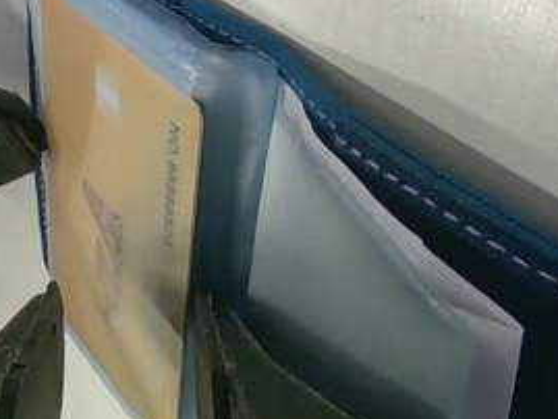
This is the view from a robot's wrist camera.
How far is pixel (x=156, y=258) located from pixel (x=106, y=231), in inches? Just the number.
0.8
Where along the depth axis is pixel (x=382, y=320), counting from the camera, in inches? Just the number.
4.5
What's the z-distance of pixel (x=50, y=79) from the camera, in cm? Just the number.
16.1
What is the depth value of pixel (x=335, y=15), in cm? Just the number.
11.2
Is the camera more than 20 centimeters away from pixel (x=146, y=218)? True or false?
false
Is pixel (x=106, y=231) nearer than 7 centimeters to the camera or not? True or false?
false
